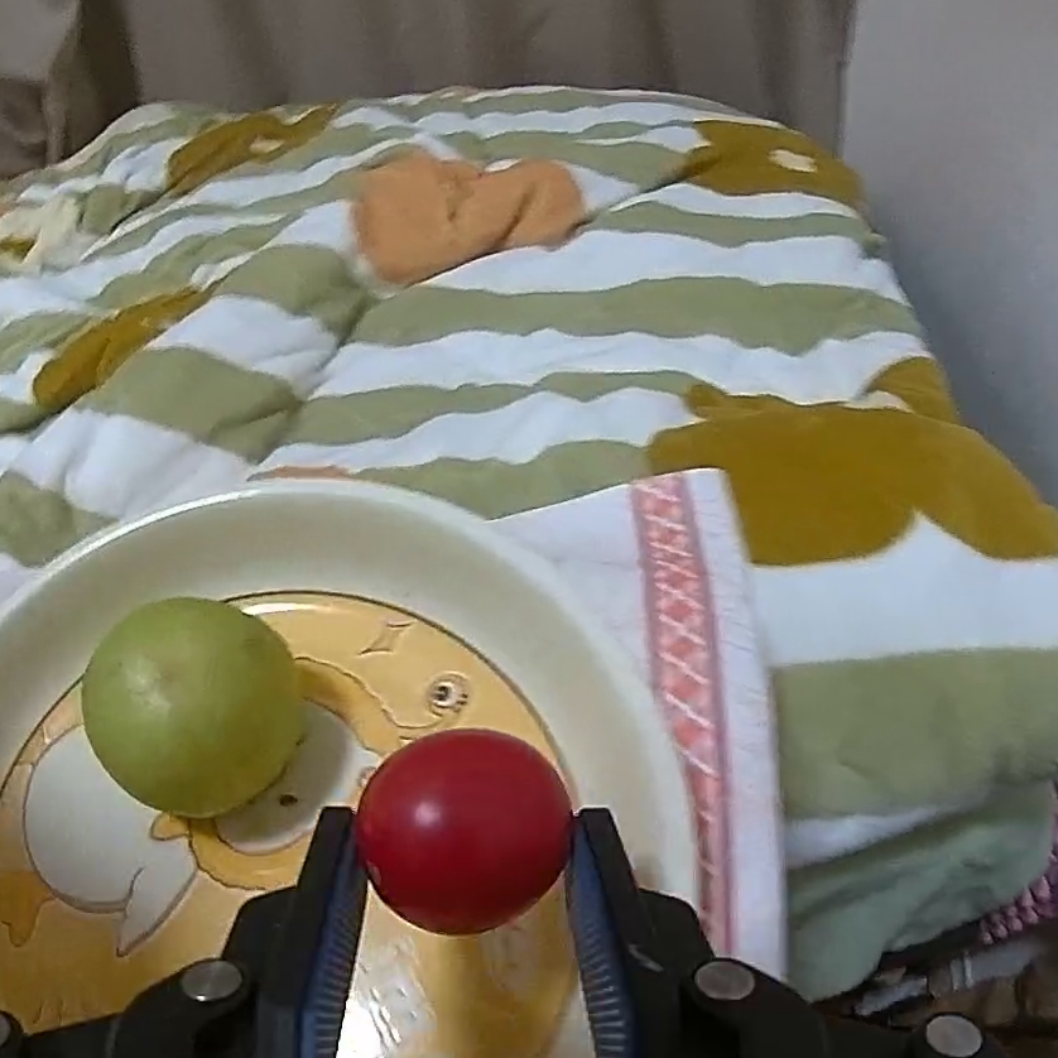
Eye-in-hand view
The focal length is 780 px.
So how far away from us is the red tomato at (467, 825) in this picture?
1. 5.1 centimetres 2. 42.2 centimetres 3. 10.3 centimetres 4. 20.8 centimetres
3.
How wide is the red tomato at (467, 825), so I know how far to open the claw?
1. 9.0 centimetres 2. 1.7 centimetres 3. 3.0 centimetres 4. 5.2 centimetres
3.
